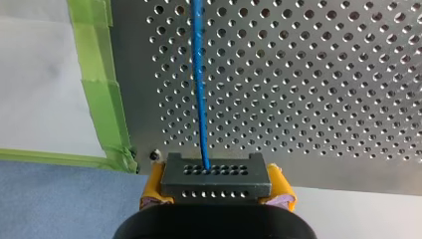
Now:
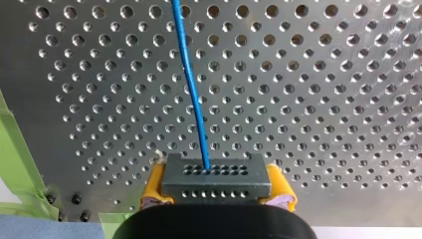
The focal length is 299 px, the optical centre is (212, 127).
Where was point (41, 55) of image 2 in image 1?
[150, 40]
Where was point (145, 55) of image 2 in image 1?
[228, 43]
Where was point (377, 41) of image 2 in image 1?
[410, 40]
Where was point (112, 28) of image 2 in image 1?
[208, 22]
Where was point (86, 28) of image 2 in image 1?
[188, 22]
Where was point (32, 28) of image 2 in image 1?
[148, 20]
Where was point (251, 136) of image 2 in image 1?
[301, 111]
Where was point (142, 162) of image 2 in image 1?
[210, 128]
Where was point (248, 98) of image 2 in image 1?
[303, 80]
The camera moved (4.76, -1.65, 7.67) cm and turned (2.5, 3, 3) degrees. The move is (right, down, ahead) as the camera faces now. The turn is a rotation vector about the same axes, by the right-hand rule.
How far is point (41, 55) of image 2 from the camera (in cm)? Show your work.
Same point in image 1: (150, 40)
Lens distortion: small
With the camera's turn undone = (150, 40) rotated by (-2.5, -3, -3) degrees = (130, 57)
Shift in x = 130 - 41 = 89 px
Pixels from centre = 130 - 212 = -82 px
Depth = (focal length × move right - pixels from centre × move ahead) / shift = (299 × 4.76 - (-82) × 7.67) / 89 = (1423.24 - (-628.94)) / 89 = 2052.18 / 89 = 23.1 cm
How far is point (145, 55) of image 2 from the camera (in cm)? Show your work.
Same point in image 1: (228, 43)
Lens distortion: small
With the camera's turn undone = (228, 43) rotated by (-2.5, -3, -3) degrees = (208, 57)
Shift in x = 208 - 145 = 63 px
Pixels from centre = 208 - 212 = -4 px
Depth = (focal length × move right - pixels from centre × move ahead) / shift = (299 × 4.76 - (-4) × 7.67) / 63 = (1423.24 - (-30.68)) / 63 = 1453.92 / 63 = 23.1 cm
